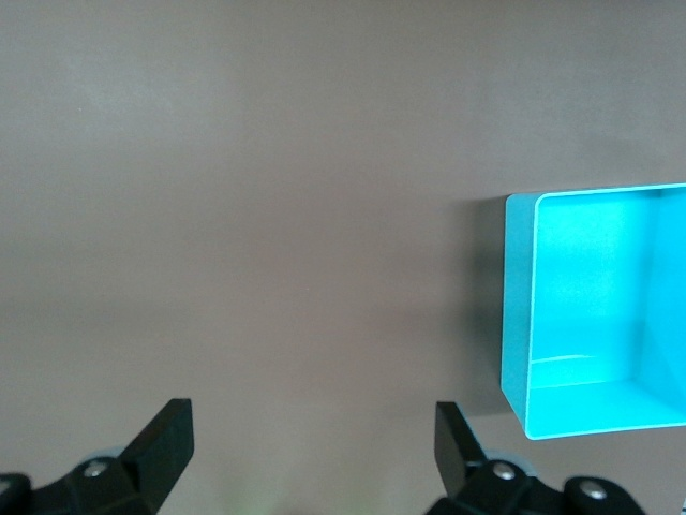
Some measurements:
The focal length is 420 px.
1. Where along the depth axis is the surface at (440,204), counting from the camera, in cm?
The surface at (440,204) sits about 56.2 cm away.
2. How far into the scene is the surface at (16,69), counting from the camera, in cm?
Around 49.7 cm.
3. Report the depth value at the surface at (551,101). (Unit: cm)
Depth: 53.7 cm.
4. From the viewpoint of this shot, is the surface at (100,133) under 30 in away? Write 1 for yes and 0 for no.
1
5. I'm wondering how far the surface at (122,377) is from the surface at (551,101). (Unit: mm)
I get 705 mm.
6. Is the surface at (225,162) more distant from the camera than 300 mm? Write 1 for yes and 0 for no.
1
